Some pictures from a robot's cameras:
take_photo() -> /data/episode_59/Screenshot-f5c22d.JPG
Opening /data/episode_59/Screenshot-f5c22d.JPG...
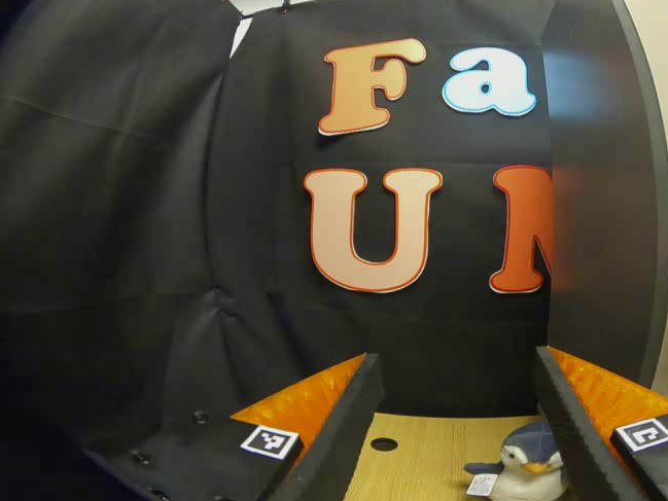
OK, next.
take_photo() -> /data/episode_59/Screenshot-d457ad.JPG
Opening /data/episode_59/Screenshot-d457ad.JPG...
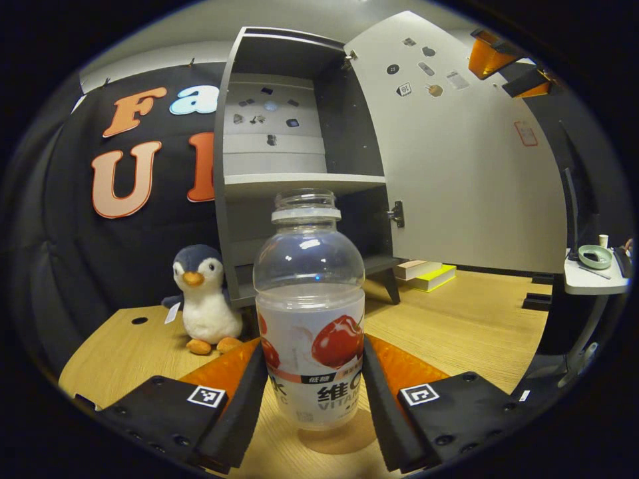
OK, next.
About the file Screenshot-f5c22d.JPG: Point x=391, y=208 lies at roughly 73.0 cm from the camera.
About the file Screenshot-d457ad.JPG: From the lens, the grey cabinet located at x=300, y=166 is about 65.3 cm away.
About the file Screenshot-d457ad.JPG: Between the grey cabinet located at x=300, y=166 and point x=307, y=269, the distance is 62.4 cm.
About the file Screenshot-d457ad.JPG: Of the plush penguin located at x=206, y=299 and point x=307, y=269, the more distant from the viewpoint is the plush penguin located at x=206, y=299.
